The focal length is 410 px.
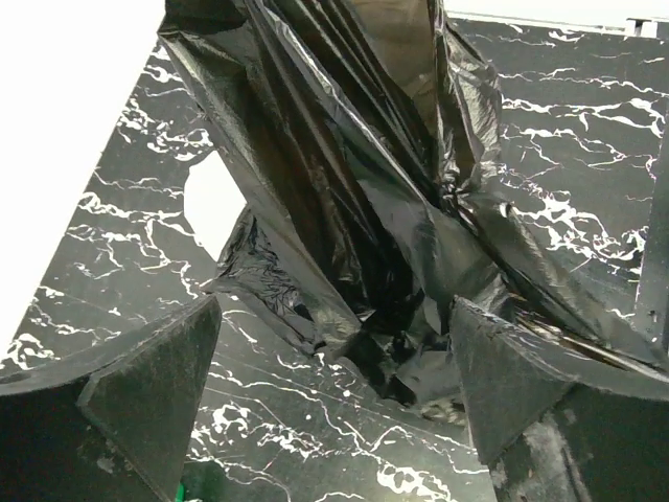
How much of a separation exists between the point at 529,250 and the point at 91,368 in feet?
0.515

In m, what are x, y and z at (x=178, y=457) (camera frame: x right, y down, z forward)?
(-0.044, 0.056, 0.112)

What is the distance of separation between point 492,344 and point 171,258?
48.8 centimetres

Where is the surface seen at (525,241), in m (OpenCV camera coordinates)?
(0.078, -0.006, 0.167)

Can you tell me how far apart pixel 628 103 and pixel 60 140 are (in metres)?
0.707

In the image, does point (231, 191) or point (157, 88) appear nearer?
point (231, 191)

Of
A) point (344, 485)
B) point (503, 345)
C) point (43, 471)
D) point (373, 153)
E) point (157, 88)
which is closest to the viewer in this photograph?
point (43, 471)

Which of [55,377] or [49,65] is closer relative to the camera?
[55,377]

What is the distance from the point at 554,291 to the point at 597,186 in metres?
0.357

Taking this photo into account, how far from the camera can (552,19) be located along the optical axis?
0.521 meters

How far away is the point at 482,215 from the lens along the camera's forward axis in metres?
0.165

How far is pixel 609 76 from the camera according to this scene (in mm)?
483

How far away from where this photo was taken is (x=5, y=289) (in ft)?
1.676

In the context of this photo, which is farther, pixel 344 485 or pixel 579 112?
pixel 579 112

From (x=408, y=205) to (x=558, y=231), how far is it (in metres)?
0.363

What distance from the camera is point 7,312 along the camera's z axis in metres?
0.522

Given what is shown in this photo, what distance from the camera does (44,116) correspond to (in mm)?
503

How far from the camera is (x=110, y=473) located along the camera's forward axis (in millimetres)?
78

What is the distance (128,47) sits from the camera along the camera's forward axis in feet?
1.941

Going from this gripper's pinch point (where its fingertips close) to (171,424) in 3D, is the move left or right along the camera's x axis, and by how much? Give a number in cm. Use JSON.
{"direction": "left", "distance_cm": 4.1}

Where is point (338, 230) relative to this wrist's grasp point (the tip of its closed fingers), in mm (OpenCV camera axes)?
(3, -30, 28)

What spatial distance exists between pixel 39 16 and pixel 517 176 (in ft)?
1.924

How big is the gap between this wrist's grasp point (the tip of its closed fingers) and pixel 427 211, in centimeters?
5.1

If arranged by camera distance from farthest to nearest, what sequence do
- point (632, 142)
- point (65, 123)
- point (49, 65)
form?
1. point (65, 123)
2. point (49, 65)
3. point (632, 142)

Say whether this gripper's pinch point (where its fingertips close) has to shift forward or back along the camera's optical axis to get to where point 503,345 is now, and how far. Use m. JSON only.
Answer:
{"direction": "back", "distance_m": 0.050}

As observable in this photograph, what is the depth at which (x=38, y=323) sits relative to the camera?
53.3cm

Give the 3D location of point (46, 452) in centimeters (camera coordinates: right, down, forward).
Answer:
(-4.4, 3.0, 6.1)
